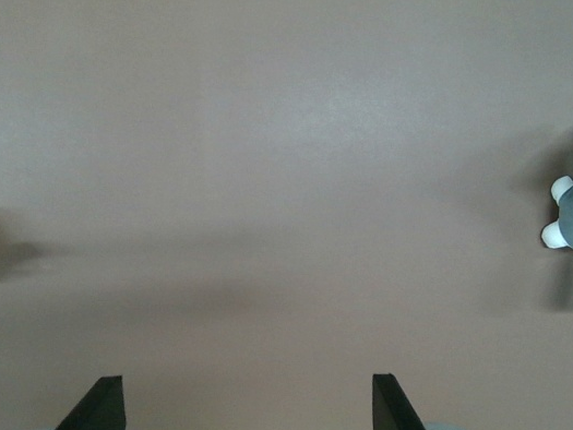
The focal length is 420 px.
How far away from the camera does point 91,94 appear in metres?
0.64

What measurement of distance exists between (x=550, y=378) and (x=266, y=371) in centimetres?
47.2

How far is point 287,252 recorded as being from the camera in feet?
2.20

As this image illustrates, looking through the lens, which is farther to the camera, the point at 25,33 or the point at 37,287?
the point at 37,287

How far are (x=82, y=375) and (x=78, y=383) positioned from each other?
17mm

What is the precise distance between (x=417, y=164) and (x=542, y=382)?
42.5 cm

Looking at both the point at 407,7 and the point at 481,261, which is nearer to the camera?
the point at 407,7

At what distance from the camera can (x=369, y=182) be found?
0.66 m

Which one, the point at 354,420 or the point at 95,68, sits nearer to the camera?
the point at 95,68

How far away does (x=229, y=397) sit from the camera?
0.70 metres

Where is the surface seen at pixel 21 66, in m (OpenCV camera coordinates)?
(-0.402, -0.226, 0.631)

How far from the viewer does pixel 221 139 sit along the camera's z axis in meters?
0.65

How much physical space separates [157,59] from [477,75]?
18.88 inches

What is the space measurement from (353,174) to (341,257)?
0.431ft

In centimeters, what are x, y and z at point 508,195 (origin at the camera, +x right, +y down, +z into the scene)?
(34.4, -2.9, 66.2)

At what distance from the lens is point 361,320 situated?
0.68m

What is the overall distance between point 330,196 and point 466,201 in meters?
0.21

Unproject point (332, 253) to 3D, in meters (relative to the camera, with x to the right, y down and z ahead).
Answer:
(0.072, 0.062, 0.671)

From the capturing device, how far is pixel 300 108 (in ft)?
2.11

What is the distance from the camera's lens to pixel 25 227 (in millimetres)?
660

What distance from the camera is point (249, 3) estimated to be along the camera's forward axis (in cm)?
62.6
